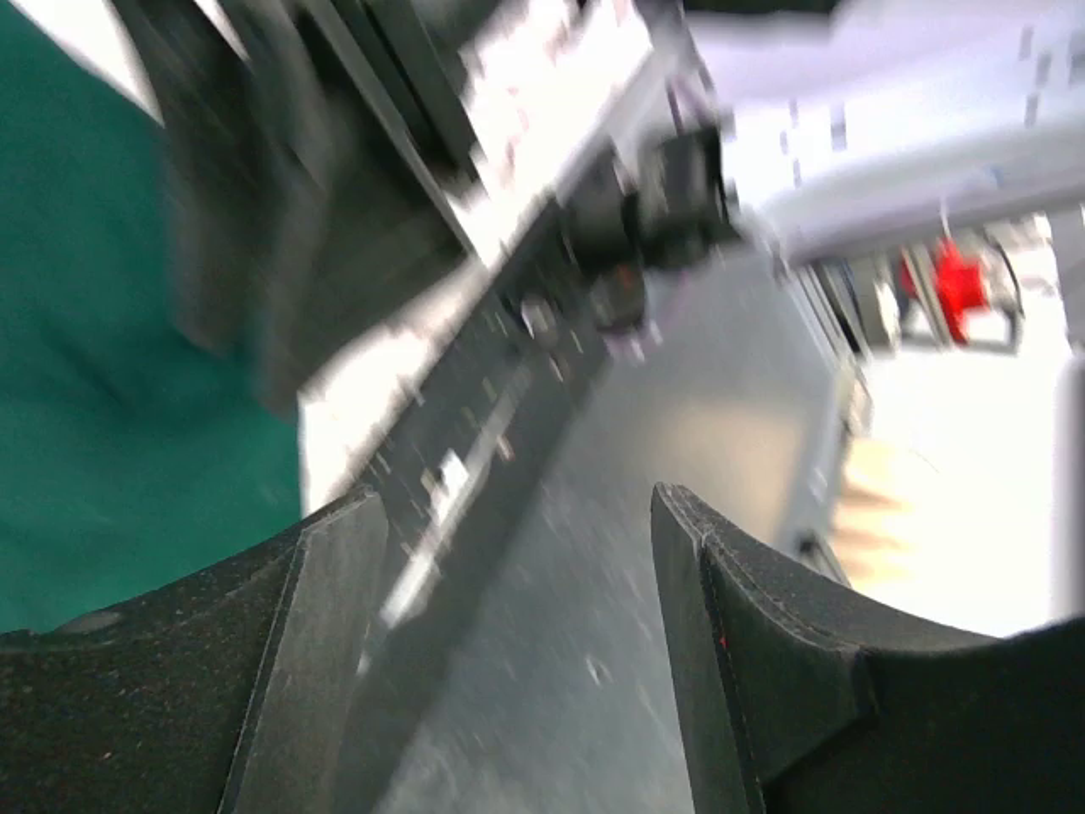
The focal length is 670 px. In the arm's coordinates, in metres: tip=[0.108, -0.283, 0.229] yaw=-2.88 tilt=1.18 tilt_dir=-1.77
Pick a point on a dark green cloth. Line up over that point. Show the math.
Dark green cloth: pixel (144, 467)
Where the gripper would land: (237, 493)
Gap right in the image: about -0.030 m
Gap up in the image: about 0.010 m
Image right, in the arm's axes = (cos(yaw), sin(yaw)) = (cos(-2.88), sin(-2.88)) = (-0.966, -0.259)
Image up, in the arm's axes = (-sin(yaw), cos(yaw)) = (0.259, -0.966)
Move = gap right * image right + gap up * image up = -0.030 * (-0.966, -0.259) + 0.010 * (0.259, -0.966) = (0.032, -0.002) m
New position = tip + move = (0.108, -0.283) + (0.032, -0.002) = (0.140, -0.285) m
Length of the move = sqrt(0.032^2 + (-0.002)^2) = 0.032 m
Lined up already (within 0.02 m)? 0.032 >= 0.02, so no
